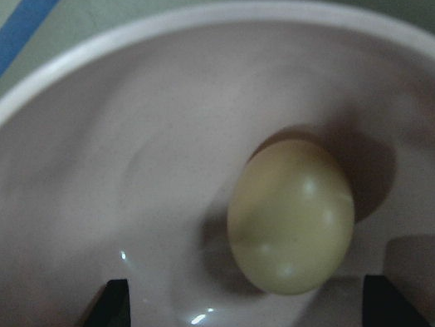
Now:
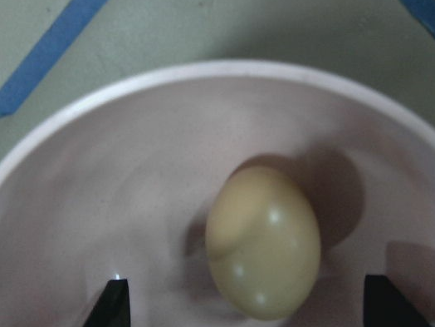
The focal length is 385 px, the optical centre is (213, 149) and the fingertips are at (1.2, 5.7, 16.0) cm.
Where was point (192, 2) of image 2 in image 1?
out of view
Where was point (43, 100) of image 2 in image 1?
[31, 62]
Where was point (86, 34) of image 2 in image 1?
out of view
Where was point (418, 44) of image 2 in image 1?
out of view
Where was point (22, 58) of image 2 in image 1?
[7, 16]
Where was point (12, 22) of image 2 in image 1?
out of view
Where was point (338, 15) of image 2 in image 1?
out of view
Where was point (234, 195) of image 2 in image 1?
[256, 174]
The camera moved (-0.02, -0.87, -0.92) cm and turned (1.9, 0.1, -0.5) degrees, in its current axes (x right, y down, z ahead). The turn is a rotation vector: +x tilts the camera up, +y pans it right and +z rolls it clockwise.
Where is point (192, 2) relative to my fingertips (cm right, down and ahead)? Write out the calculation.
Match in image 1: out of view, so can't triangulate
Depth by eye ~ 14.4 cm
Right of the camera = (x - centre x) * depth / focal length = (192 - 213) * 14.4 / 385 = -0.8 cm
Down from the camera = (y - centre y) * depth / focal length = (2 - 149) * 14.4 / 385 = -5.5 cm
Offset = (right, down, depth) - fingertips = (-0.8, -5.5, 14.4) - (1.2, 5.7, 16.0) = (-2.0, -11.2, -1.6) cm
Is that point where the fingertips would close? no
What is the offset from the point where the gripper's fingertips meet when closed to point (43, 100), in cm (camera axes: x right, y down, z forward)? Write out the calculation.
Match in image 1: (31, 62)
Lens distortion: small
With the camera's turn undone = (31, 62) rotated by (-1.9, -0.1, 0.5) degrees = (32, 74)
Parallax in y = 74 - 100 = -26 px
Pixels from centre = 74 - 149 = -75 px
Depth = (focal length * move down - pixels from centre * move ahead) / parallax = (385 * (-0.87) - (-75) * (-0.92)) / (-26) = (-334.95 - 69) / (-26) = -403.95 / (-26) = 15.5 cm
Right of the camera = (x - centre x) * depth / focal length = (43 - 213) * 15.5 / 385 = -6.8 cm
Down from the camera = (y - centre y) * depth / focal length = (100 - 149) * 15.5 / 385 = -2.0 cm
Offset = (right, down, depth) - fingertips = (-6.8, -2.0, 15.5) - (1.2, 5.7, 16.0) = (-8.0, -7.7, -0.5) cm
Is that point where the fingertips would close? no
